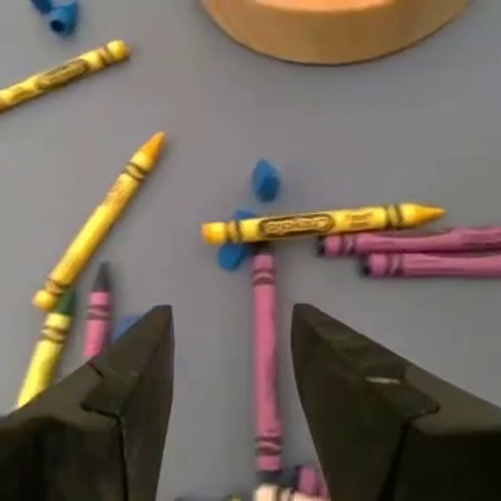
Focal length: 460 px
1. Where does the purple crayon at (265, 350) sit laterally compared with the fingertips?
Roughly 1.5 cm right for the purple crayon at (265, 350).
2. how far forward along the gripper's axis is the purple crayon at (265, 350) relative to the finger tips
Something like 5.0 cm.
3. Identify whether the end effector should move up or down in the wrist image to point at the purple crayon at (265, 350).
Move the hand down.
